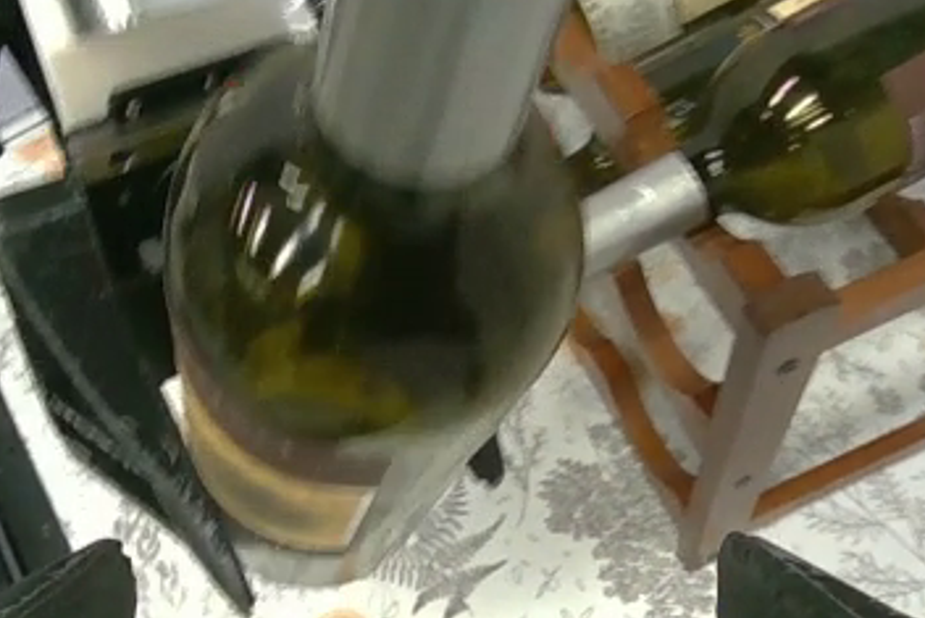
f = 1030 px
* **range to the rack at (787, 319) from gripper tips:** 22.6 cm.
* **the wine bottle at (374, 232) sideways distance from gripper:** Left by 0.7 cm.
